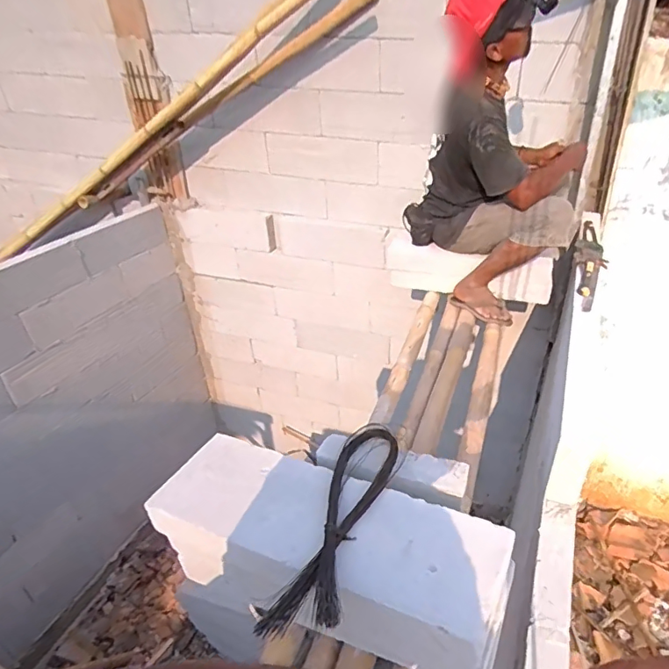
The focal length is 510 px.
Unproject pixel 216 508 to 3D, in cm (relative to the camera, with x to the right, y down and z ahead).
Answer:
(-21.4, 32.0, 92.0)

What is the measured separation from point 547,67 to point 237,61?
1422mm

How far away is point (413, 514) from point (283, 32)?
2421 millimetres

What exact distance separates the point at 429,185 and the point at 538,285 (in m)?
0.58

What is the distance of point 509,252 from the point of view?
5.701 feet

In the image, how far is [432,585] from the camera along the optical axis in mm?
715

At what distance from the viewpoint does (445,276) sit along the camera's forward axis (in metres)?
2.19

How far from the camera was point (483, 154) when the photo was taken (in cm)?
162.2

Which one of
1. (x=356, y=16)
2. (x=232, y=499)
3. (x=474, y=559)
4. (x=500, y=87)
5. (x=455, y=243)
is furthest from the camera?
(x=356, y=16)

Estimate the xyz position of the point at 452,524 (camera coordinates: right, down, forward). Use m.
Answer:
(0.194, 0.313, 0.789)

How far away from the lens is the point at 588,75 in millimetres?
2178

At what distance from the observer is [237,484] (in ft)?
3.08

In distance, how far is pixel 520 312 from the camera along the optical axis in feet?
8.95

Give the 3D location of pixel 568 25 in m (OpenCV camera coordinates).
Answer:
(0.976, -1.272, 2.163)

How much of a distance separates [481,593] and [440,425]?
743 millimetres

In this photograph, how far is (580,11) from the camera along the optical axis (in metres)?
2.13

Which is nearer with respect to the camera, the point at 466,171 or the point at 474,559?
the point at 474,559

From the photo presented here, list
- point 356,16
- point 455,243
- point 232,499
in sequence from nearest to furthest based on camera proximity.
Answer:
point 232,499 < point 455,243 < point 356,16

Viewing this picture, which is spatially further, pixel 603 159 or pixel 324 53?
pixel 324 53

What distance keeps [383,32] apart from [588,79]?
926 mm

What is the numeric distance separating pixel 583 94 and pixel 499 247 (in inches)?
38.92

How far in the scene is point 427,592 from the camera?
71.1 centimetres

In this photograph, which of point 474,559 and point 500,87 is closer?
point 474,559
